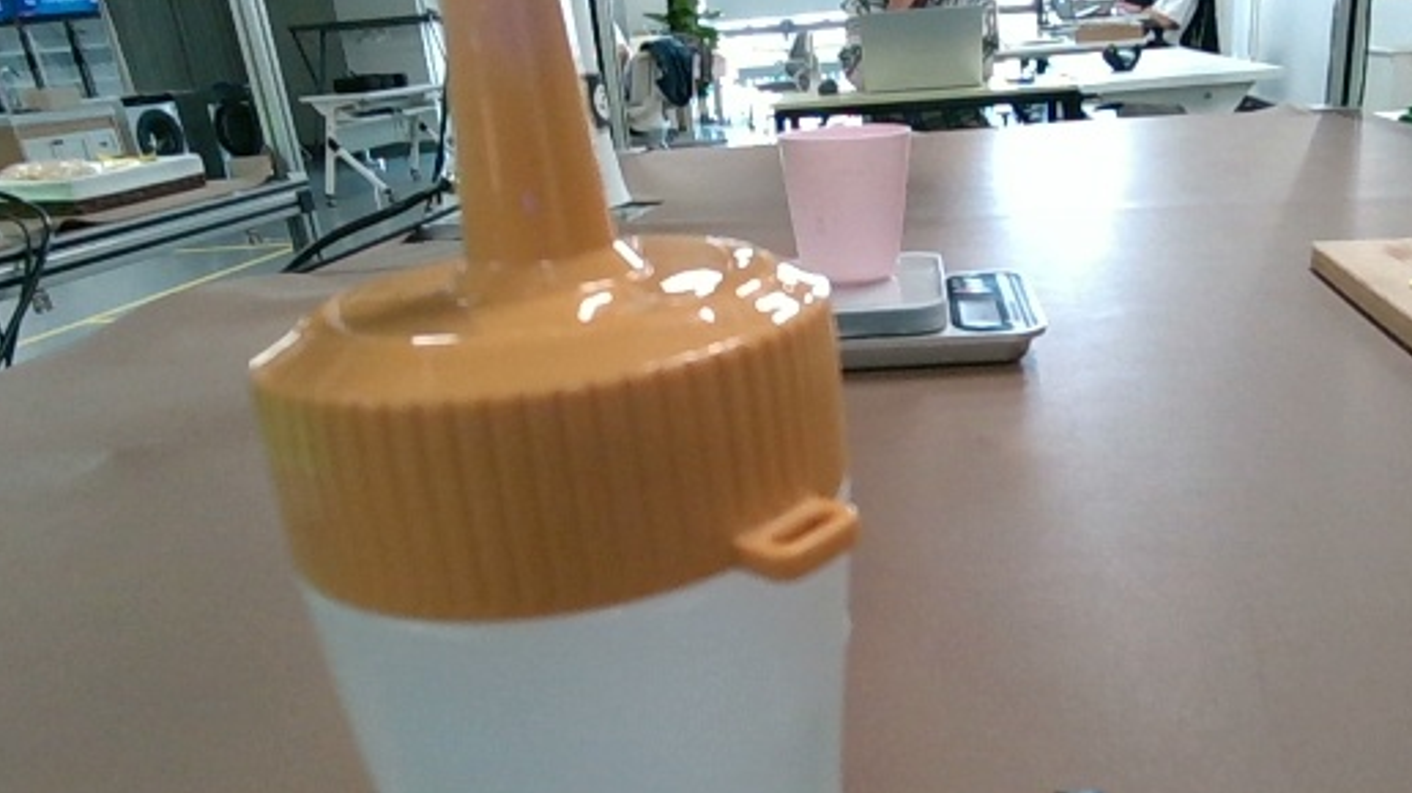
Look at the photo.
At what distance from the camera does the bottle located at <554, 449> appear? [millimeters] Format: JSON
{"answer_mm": 81}
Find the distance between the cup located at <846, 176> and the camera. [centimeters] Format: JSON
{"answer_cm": 57.7}
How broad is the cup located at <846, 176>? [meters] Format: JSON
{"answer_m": 0.065}
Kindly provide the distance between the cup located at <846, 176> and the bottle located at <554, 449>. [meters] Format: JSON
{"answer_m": 0.516}
